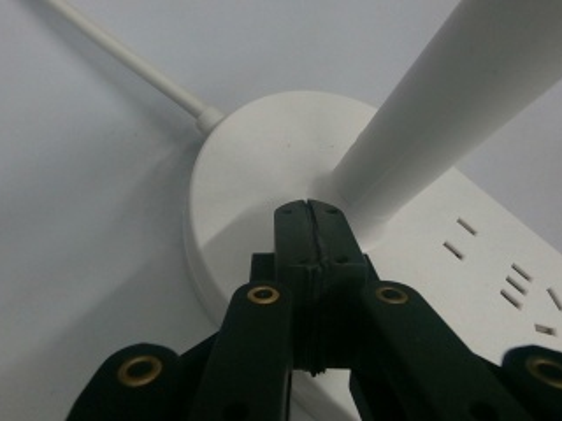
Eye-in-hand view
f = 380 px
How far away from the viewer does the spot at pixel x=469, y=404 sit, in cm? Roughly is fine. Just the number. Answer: 5
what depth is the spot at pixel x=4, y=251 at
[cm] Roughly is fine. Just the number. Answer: 12
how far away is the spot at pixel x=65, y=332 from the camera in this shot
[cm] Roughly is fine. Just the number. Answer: 11
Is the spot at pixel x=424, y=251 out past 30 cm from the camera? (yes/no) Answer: no
